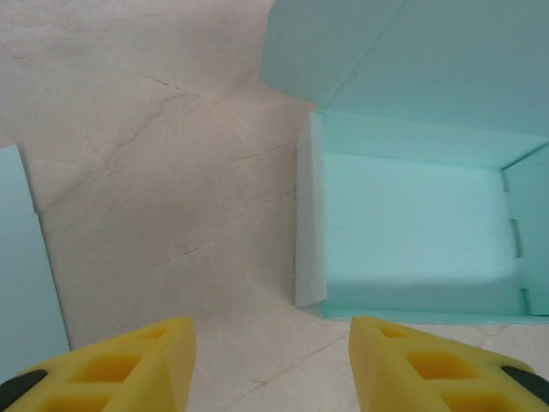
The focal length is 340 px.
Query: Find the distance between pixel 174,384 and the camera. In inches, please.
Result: about 3.0in
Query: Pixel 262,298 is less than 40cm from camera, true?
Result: yes
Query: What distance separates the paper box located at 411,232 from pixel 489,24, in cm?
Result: about 12.3cm
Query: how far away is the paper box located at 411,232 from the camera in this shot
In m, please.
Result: about 0.211m
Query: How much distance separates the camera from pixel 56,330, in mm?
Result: about 169mm
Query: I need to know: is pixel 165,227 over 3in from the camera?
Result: yes
